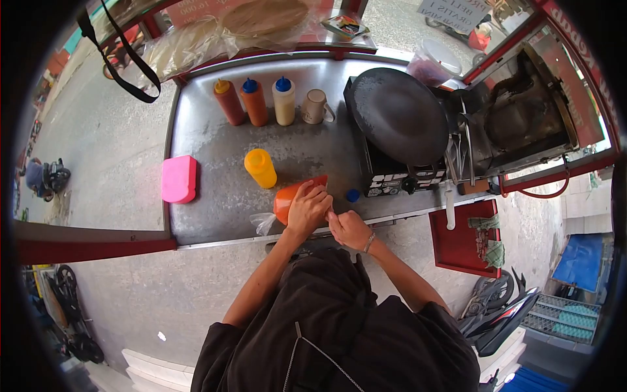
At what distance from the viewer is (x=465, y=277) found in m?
1.518

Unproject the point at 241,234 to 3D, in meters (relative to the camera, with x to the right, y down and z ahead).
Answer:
(-0.232, 0.090, 0.549)

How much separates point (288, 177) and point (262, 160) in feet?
0.607

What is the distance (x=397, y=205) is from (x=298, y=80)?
0.583 metres

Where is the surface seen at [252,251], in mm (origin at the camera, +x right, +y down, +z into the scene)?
(-550, 380, 1508)

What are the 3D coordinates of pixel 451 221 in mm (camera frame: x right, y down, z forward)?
(469, 63, 609)

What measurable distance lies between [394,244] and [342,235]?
4.251ft

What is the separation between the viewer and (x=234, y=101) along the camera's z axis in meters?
0.483

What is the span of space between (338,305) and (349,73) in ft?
2.739

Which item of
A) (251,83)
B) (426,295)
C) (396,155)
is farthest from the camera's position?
(396,155)

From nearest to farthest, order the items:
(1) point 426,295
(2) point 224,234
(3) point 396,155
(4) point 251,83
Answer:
(1) point 426,295
(4) point 251,83
(3) point 396,155
(2) point 224,234

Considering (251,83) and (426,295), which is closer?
(426,295)

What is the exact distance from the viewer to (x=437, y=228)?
1254 mm

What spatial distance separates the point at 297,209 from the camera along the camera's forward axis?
465mm

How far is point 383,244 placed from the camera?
41.4cm

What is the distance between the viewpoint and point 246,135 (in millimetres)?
586

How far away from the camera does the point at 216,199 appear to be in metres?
0.559

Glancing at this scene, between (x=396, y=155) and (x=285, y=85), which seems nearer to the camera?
(x=285, y=85)

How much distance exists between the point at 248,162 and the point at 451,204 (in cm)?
66.7

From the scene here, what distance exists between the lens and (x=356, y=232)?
0.421 meters

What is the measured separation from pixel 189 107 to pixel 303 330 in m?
0.786

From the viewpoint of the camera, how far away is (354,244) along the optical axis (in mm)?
426

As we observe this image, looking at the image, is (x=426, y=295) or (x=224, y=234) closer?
(x=426, y=295)
